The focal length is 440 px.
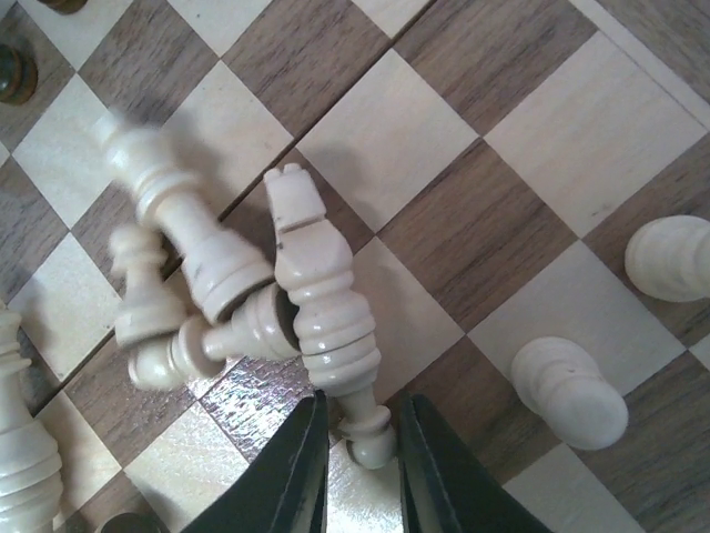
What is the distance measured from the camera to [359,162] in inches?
3.86

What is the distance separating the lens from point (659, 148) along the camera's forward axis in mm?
85

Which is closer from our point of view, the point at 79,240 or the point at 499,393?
the point at 499,393

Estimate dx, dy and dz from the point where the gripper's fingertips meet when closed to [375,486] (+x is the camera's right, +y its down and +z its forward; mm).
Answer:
(3, 17, 4)

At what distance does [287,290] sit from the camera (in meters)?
0.09

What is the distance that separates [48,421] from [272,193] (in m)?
0.09

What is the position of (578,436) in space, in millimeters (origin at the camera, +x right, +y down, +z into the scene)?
(35, 26, 66)

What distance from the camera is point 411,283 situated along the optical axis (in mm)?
96

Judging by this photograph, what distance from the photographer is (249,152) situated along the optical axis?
10.4cm

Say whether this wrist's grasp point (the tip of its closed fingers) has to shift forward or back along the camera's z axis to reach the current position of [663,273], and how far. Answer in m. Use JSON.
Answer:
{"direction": "back", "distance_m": 0.019}

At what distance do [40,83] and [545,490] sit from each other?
162mm

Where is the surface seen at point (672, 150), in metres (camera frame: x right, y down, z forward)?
(0.063, -0.023, 0.084)

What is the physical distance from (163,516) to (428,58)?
130 millimetres

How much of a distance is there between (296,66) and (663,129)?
79 mm

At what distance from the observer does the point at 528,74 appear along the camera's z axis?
9.0 cm

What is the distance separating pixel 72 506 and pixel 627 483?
0.454 feet

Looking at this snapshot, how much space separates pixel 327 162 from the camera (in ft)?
0.33

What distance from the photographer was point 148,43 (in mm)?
110

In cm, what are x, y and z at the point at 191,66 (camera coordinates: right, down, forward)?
(-3.9, -5.0, 10.7)

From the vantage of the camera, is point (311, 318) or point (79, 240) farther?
point (79, 240)

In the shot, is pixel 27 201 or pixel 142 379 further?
pixel 27 201

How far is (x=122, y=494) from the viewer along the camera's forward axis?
0.376 ft

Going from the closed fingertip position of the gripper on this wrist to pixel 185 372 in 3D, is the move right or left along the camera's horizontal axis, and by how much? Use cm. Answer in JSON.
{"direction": "left", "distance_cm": 4.0}

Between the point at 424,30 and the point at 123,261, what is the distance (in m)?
0.09

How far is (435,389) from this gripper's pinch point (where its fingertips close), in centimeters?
1.7
